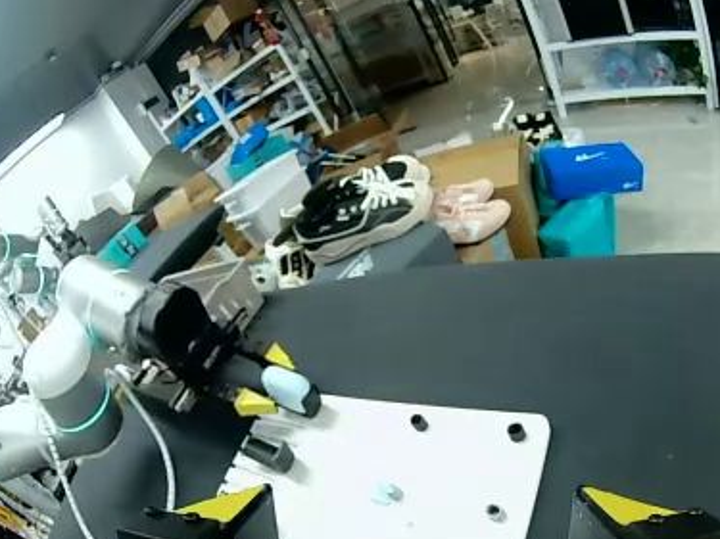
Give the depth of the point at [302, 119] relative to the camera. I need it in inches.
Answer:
145.3 in.
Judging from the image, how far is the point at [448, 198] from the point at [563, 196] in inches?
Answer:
18.9 in.
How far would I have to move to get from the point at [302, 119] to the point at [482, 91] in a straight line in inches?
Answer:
72.2 in.
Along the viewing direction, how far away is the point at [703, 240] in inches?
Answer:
44.9 in.
